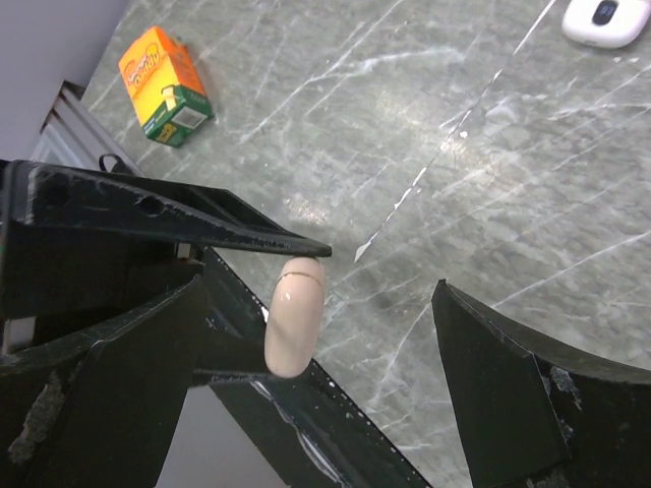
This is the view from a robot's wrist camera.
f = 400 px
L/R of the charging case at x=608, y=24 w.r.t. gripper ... right
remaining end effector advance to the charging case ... 22.5 cm
